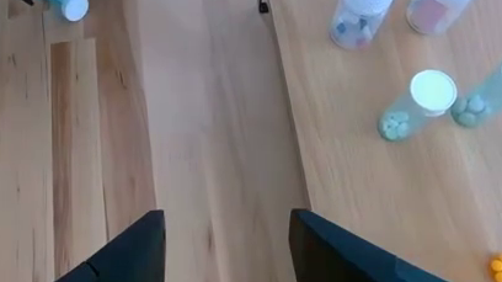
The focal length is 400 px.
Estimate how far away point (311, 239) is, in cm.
8.8
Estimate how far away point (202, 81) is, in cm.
36.3
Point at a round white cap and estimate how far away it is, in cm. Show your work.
Position in the image: (432, 88)
Edges: (417, 73), (450, 106)
Apparent size = √((450 − 417)² + (106 − 73)²) = 47 px
Real size ≈ 2.6 cm
Distance = focal length × real size ÷ apparent size = 400 × 2.6 ÷ 47 = 22.1 cm
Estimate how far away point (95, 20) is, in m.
0.391
